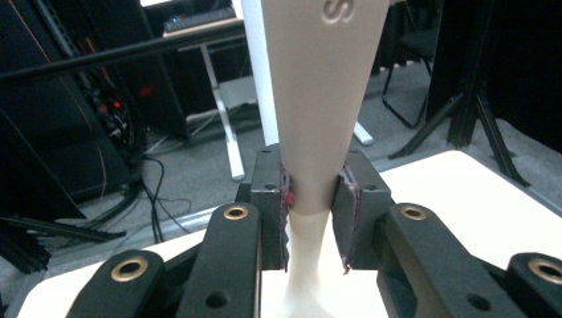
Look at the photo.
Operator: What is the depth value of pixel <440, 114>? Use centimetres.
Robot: 143.6 cm
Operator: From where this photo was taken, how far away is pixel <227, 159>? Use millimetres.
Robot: 1717 mm
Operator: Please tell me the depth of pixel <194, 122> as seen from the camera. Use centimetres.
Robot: 211.1 cm
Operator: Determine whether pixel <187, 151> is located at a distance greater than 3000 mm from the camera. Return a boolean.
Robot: False
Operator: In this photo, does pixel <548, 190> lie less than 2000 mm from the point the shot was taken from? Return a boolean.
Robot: True
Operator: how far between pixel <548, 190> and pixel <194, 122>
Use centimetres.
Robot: 204.1 cm
